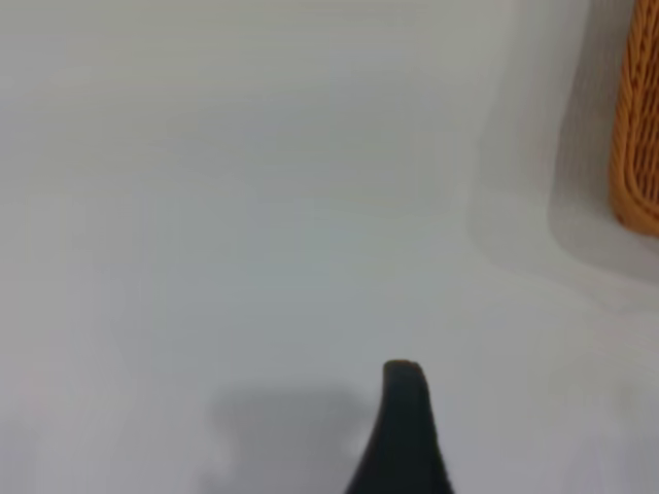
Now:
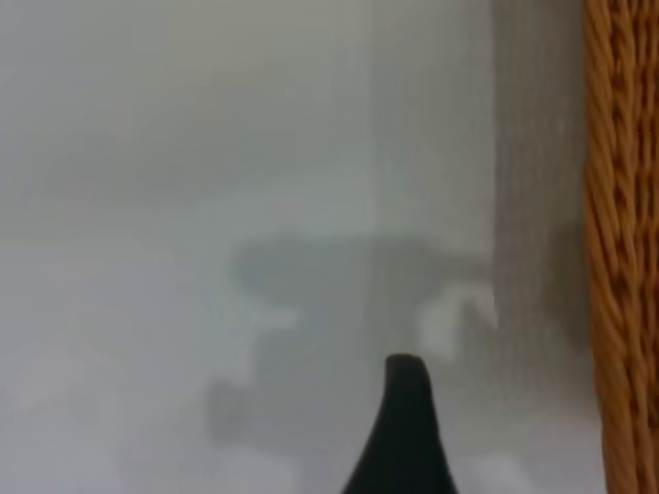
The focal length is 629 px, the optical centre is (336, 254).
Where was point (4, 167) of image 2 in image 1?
[329, 36]
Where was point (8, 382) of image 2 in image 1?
[307, 136]
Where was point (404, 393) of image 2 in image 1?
on the gripper
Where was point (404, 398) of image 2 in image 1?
on the gripper
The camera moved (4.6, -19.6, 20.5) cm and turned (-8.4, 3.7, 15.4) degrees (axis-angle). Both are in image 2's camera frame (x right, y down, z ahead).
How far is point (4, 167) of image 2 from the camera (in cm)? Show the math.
Same point in image 1: (329, 36)
Lens distortion: small
Without the rotation = (329, 36) rotated by (8.4, -3.7, -15.4) degrees = (212, -58)
Parallax in y = -58 − 167 = -225 px
Pixels from centre = -58 − 254 = -312 px
Depth = (focal length × move down − pixels from centre × move ahead) ÷ parallax = (629 × (-19.6) − (-312) × 20.5) ÷ (-225) = (-12328.4 − (-6396)) ÷ (-225) = -5932.4 ÷ (-225) = 26.4 cm
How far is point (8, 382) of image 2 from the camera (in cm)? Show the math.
Same point in image 1: (307, 136)
Lens distortion: small
Without the rotation = (307, 136) rotated by (8.4, -3.7, -15.4) degrees = (220, 55)
Parallax in y = 55 − 382 = -327 px
Pixels from centre = 55 − 254 = -199 px
Depth = (focal length × move down − pixels from centre × move ahead) ÷ parallax = (629 × (-19.6) − (-199) × 20.5) ÷ (-327) = (-12328.4 − (-4079.5)) ÷ (-327) = -8248.9 ÷ (-327) = 25.2 cm
